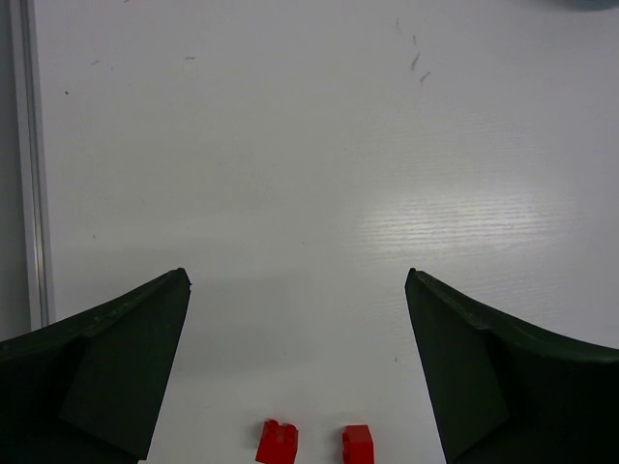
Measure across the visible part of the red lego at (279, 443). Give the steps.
True span: about 3.1 cm
Opposite edges: (260, 439), (296, 448)
Span in the image = sqrt((296 - 260)^2 + (448 - 439)^2) = 37 px
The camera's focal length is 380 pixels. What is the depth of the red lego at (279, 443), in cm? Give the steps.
Distance from the camera = focal length * true span / span in the image = 380 * 3.1 / 37 = 31.8 cm
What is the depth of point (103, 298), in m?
0.34
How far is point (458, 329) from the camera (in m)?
0.10
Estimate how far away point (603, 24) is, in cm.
35.6
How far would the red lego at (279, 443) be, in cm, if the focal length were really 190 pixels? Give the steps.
Distance from the camera = focal length * true span / span in the image = 190 * 3.1 / 37 = 15.9 cm
